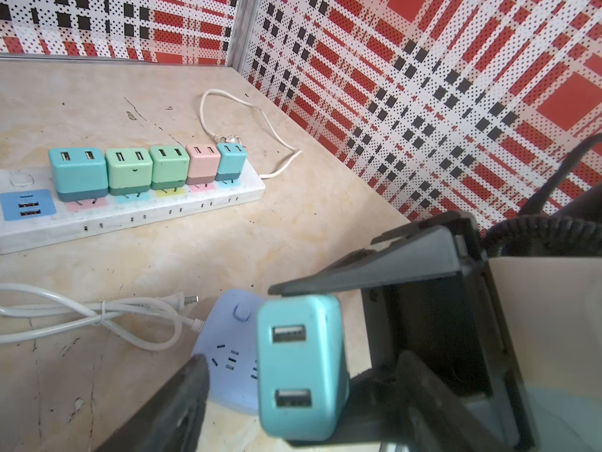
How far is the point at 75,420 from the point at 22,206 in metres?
0.184

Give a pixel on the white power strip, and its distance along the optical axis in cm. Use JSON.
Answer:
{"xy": [112, 219], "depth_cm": 27.6}

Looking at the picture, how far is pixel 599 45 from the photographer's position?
417 millimetres

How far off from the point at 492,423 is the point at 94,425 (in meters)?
0.262

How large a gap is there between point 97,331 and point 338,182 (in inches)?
19.06

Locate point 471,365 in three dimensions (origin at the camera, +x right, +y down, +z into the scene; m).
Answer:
(0.072, 0.055, 0.106)

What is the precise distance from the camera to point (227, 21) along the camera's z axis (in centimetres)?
67.8

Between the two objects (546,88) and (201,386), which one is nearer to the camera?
(201,386)

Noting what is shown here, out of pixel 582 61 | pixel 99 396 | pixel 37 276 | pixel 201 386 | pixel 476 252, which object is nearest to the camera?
pixel 201 386

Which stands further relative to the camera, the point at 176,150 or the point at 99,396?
the point at 176,150

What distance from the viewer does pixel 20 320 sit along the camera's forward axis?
0.215m

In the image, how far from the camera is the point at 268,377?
0.085m

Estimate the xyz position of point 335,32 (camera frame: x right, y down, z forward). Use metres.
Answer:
(0.083, -0.439, 0.612)

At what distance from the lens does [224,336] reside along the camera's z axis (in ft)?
0.819

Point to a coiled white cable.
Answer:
(70, 328)

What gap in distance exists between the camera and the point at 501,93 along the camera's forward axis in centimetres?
50.4

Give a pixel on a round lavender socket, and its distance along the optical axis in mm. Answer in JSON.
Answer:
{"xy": [225, 352], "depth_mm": 241}

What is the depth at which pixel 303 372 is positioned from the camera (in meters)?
0.082

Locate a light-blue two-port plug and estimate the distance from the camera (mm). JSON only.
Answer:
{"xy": [301, 368], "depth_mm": 82}

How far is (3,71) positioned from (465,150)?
829mm

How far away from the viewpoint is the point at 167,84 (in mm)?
529
